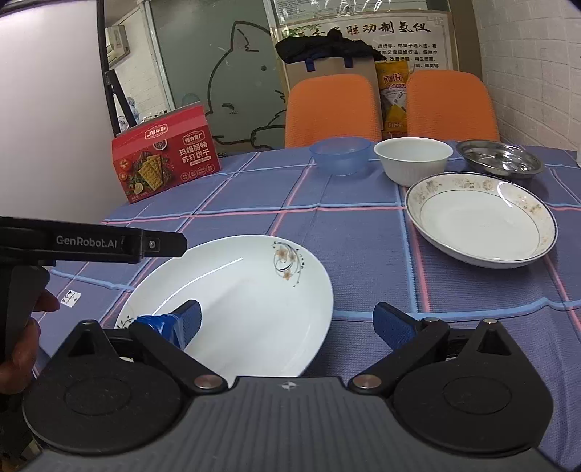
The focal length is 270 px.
1. Is it the point at (425, 266) or the point at (498, 327) that's closer to the camera?
the point at (498, 327)
2. Is it the point at (116, 141) or the point at (357, 180) that's closer to the camera?
the point at (357, 180)
3. Is it the point at (342, 146) or the point at (270, 141) that's closer to the camera?
the point at (342, 146)
4. how far apart the point at (270, 141) and the point at (342, 146)
A rough figure will do.
approx. 49 inches
5. What's the distance to the point at (95, 129) from the camera position? A rough figure will do.
approx. 23 inches
6. Straight-line distance, the point at (425, 266) to the point at (357, 180)? A rough figure will do.
approx. 8 inches
